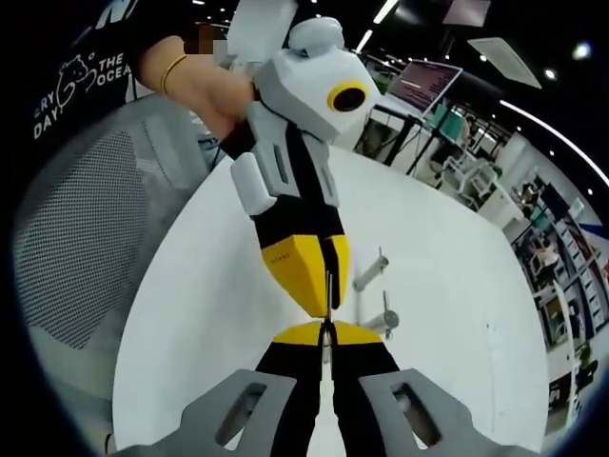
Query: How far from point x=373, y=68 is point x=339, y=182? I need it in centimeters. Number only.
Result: 495.9
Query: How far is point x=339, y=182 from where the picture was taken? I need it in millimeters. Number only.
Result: 406
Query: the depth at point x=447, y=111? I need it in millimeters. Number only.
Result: 1203
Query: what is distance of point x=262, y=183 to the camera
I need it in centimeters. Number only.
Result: 9.6
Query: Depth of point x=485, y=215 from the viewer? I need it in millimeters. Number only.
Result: 2461
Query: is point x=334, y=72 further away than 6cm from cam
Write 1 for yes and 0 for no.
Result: 1
